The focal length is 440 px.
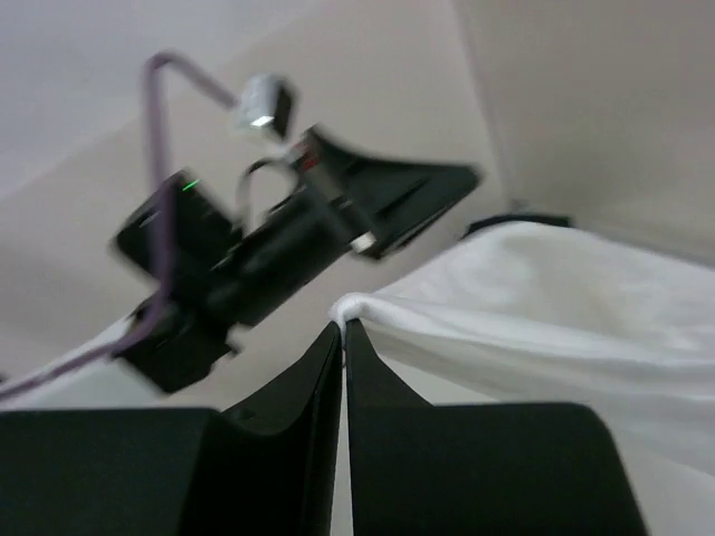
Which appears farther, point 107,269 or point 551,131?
point 551,131

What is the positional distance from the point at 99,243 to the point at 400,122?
0.55 metres

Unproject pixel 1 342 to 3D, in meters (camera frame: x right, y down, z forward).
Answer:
(-0.504, 0.099, 0.611)

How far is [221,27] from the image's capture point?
0.62 metres

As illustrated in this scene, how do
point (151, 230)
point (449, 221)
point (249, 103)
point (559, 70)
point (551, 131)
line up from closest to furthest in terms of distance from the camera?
point (151, 230)
point (249, 103)
point (559, 70)
point (551, 131)
point (449, 221)

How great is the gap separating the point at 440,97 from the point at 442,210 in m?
0.65

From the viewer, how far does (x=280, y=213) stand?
30.2 centimetres

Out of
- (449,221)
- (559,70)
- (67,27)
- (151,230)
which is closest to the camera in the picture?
(151,230)

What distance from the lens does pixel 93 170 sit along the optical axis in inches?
23.49

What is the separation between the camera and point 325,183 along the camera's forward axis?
28.6cm

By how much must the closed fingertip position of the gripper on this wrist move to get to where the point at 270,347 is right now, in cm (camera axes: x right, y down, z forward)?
(-16.4, 12.6, 69.1)

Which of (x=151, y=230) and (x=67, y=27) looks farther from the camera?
(x=67, y=27)

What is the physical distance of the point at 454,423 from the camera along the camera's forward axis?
33 millimetres

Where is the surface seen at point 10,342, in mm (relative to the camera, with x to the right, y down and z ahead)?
(-496, 100, 617)

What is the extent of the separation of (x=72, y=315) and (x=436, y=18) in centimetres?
79.3

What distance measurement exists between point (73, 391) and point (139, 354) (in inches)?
2.56

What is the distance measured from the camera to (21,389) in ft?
1.11

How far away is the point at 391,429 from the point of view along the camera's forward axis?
33 millimetres

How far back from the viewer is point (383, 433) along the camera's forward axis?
0.107 feet

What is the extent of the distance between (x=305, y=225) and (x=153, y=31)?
0.47m

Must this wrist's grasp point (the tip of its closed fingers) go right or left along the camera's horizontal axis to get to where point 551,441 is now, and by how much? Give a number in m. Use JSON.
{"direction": "right", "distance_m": 0.019}

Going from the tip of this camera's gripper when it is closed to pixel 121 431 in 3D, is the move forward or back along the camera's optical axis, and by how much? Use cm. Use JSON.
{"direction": "back", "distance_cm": 11.6}

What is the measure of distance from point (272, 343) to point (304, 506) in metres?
0.80

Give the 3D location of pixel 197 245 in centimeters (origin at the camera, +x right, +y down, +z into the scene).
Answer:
(-10.9, -1.8, 29.4)

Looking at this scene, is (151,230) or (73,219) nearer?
(151,230)

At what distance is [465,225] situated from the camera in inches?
39.89

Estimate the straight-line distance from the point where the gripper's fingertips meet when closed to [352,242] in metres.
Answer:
0.14
